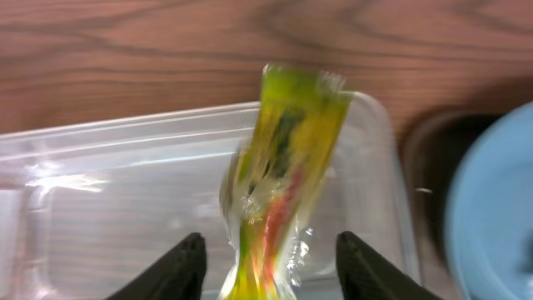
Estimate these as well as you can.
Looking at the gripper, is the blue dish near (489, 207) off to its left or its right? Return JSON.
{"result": "right"}

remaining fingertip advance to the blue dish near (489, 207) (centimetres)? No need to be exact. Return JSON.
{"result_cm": 10}

